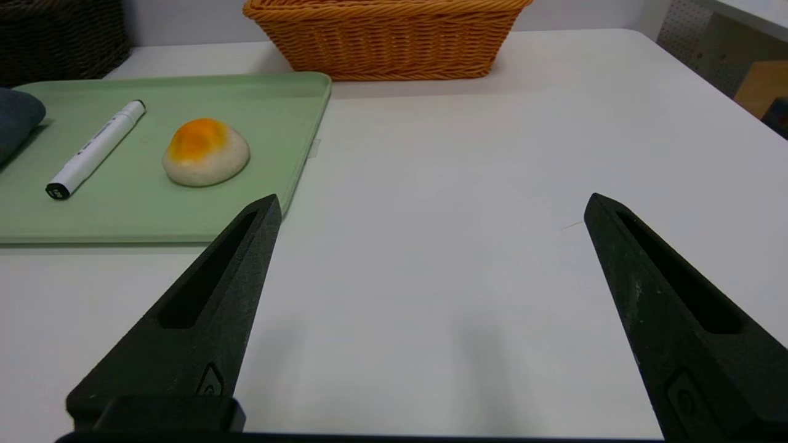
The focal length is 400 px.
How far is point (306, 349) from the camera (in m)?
0.202
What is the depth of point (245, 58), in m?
0.532
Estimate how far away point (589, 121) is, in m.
0.360
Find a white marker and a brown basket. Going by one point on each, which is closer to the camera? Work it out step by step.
White marker: pixel (83, 163), depth ≈ 32.5 cm
Brown basket: pixel (351, 39), depth ≈ 40.5 cm
Depths: 32.5 < 40.5
Closer: white marker
